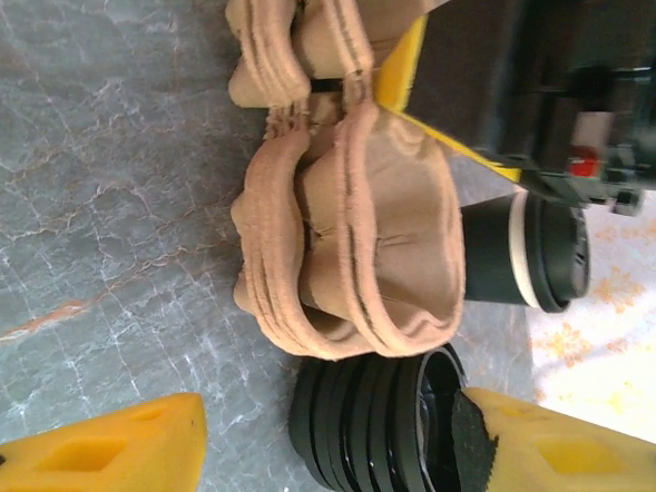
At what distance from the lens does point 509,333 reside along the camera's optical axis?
1.702 feet

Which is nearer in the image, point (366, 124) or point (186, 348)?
point (366, 124)

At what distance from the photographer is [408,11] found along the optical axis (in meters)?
0.242

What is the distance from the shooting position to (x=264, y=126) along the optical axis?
0.836ft

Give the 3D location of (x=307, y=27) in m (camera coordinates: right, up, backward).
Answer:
(-0.008, 0.092, -0.184)

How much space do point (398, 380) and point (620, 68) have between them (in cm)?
15.1

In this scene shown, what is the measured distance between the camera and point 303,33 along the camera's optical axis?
0.187 meters

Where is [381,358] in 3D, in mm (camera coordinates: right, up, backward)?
(27, -57, -219)

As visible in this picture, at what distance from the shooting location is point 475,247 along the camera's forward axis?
296 mm

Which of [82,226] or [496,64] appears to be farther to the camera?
[82,226]

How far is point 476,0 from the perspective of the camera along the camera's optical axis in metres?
0.142

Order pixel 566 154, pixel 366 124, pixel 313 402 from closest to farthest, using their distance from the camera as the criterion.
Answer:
pixel 566 154 < pixel 366 124 < pixel 313 402

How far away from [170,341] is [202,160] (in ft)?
0.294

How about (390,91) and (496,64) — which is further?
(390,91)

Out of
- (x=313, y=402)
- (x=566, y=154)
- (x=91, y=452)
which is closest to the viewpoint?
(x=91, y=452)

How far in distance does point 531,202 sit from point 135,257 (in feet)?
0.764

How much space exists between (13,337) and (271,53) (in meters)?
0.148

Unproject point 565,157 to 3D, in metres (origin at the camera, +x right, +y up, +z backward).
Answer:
(0.070, 0.026, -0.129)

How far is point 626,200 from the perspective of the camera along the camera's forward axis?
0.164m

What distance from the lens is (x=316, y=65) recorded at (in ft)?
0.623

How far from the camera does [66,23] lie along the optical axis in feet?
0.582

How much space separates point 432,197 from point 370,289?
0.300ft

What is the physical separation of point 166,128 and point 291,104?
0.203 ft
